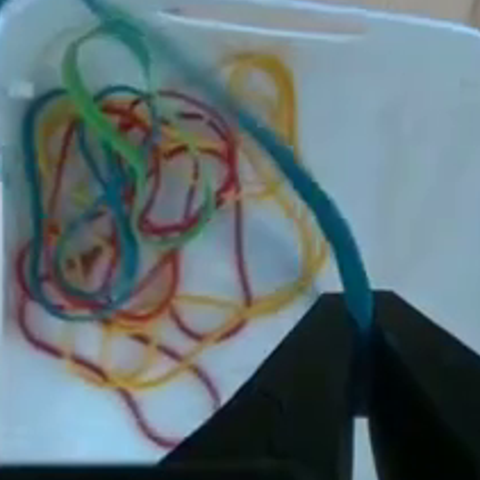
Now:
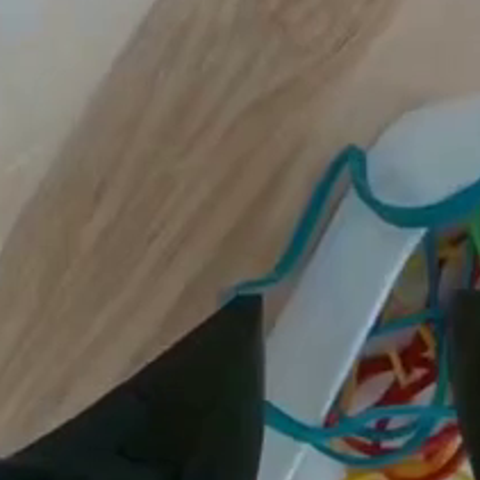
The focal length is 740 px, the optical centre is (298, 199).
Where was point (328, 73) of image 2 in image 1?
out of view
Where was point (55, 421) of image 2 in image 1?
out of view
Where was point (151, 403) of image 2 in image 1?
on the gripper
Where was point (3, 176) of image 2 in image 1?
out of view
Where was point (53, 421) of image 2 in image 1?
out of view
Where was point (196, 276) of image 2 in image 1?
out of view
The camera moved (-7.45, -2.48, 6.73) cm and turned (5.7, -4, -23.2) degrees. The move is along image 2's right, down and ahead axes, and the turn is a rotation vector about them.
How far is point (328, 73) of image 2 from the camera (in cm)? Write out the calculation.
In image 1: out of view, so can't triangulate
Depth by eye ≈ 17.4 cm
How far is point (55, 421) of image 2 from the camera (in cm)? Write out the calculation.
In image 1: out of view, so can't triangulate
Depth by eye ≈ 17.4 cm
